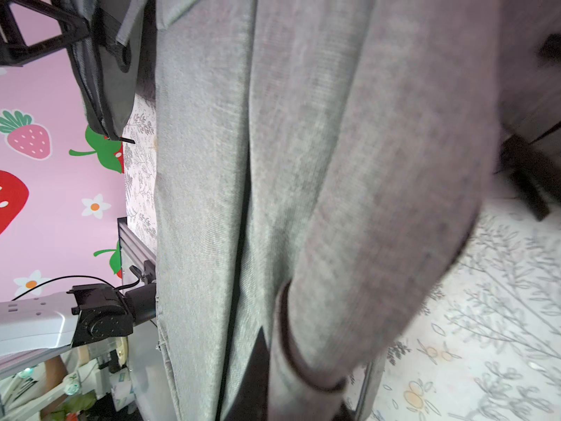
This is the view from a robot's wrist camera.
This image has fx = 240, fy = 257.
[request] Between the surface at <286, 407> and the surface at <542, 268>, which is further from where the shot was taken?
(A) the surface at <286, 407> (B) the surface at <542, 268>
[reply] B
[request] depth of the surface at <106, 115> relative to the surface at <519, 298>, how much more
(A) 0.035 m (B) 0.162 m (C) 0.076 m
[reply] B
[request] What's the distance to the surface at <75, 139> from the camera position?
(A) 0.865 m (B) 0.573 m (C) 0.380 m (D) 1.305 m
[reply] B
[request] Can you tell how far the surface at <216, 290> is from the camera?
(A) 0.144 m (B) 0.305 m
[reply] A
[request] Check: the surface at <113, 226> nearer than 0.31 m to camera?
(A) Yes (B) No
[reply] B
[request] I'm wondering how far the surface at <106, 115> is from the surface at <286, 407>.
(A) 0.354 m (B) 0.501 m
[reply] A
